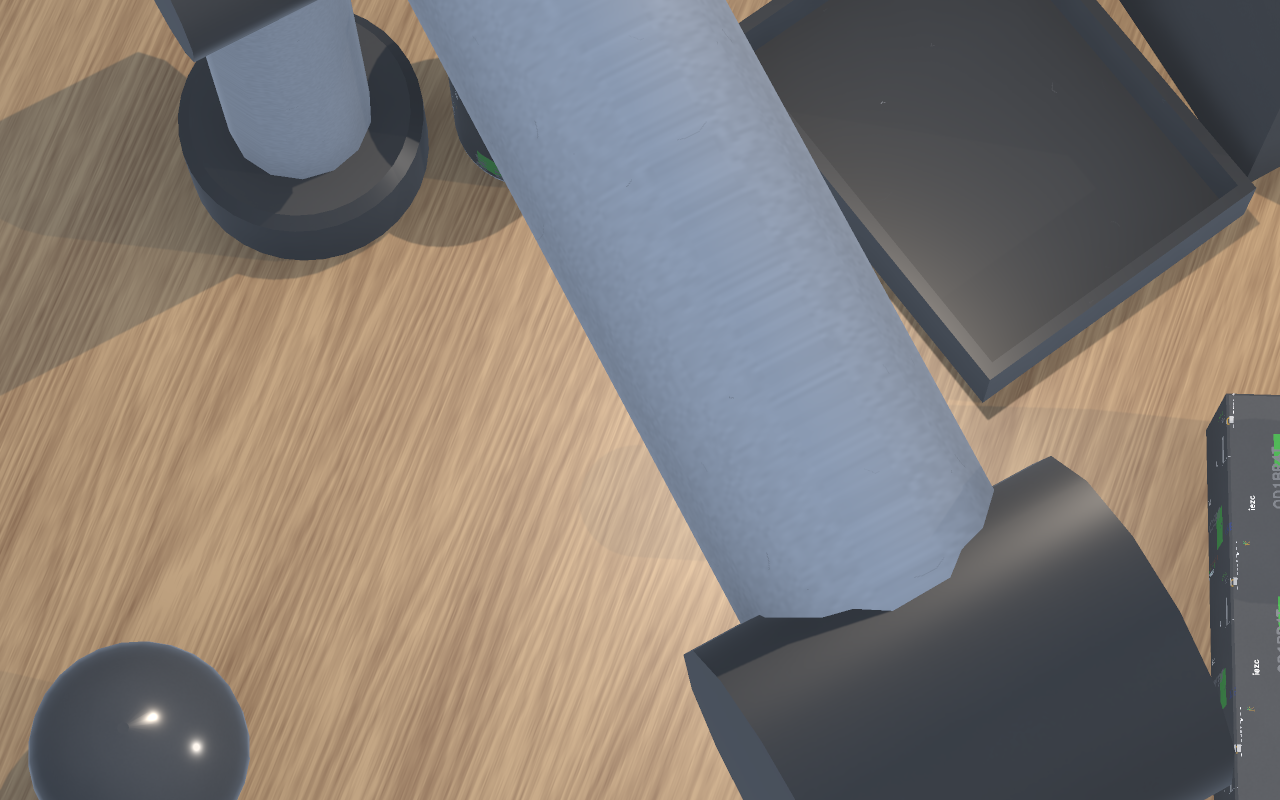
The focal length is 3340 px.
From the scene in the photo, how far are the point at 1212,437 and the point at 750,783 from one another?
556 millimetres

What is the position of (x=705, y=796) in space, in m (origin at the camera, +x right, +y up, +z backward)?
(0.021, -0.124, -1.045)

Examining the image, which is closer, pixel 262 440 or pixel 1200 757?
pixel 1200 757

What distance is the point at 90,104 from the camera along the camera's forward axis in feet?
3.66

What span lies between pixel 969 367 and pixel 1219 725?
56.1 centimetres

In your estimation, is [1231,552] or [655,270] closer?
[655,270]

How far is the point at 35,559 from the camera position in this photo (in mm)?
1069

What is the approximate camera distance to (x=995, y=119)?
3.644ft

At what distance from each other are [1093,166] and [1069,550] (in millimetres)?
607

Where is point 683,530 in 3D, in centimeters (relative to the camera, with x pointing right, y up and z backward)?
(1.4, -4.2, -107.1)

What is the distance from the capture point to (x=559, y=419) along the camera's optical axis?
3.552 ft

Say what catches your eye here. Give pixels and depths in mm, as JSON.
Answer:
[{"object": "ball", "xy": [139, 729], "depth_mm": 984}]

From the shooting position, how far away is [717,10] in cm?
53.8

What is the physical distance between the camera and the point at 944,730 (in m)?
0.50

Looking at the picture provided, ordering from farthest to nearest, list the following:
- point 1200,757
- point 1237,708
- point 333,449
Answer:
point 333,449 > point 1237,708 > point 1200,757

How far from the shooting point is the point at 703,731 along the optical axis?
105.1 cm

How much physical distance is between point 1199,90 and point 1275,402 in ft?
0.39

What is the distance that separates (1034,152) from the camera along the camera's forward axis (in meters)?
1.11
